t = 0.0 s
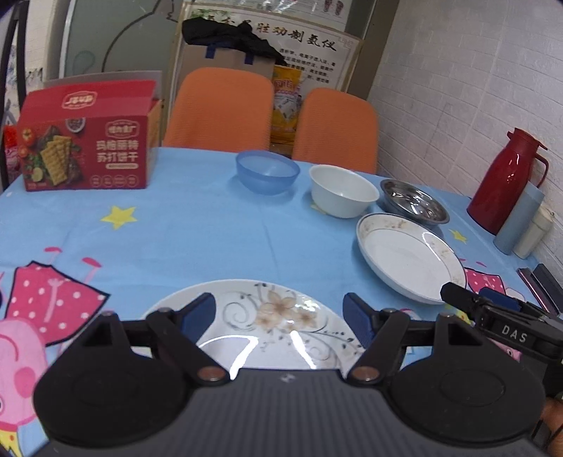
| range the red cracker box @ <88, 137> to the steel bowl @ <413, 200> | 22.1 in |
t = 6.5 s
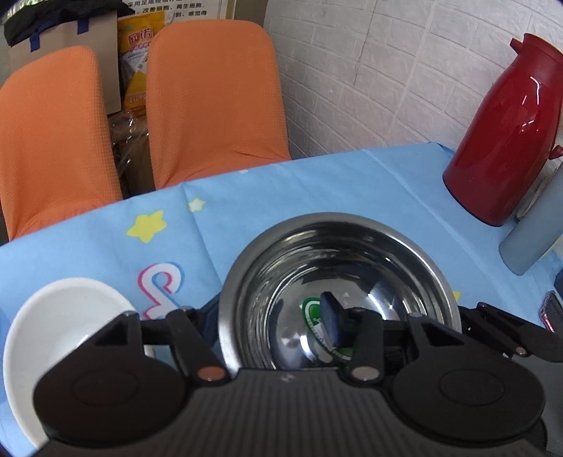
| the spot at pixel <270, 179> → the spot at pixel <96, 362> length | 9.8 in |
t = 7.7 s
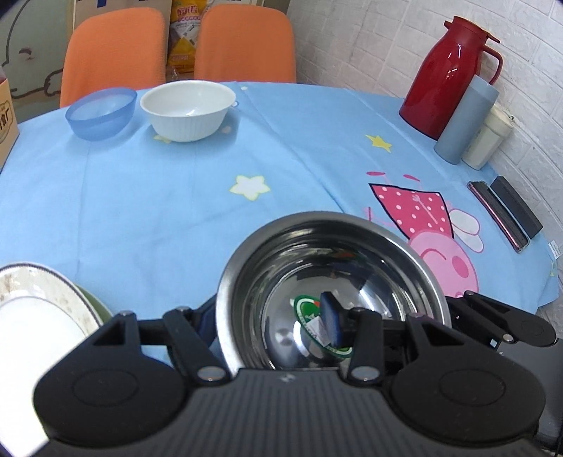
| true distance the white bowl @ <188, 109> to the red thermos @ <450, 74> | 19.6 in |
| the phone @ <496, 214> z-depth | 13.7 in |
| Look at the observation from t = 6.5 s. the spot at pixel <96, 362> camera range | 2.0 in |
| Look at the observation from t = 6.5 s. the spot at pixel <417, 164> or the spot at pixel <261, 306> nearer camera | The spot at pixel <261, 306> |
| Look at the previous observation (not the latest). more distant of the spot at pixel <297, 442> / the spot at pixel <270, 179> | The spot at pixel <270, 179> |
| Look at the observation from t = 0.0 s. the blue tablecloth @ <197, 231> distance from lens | 11.4 in |
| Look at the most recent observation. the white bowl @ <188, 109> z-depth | 11.9 in |
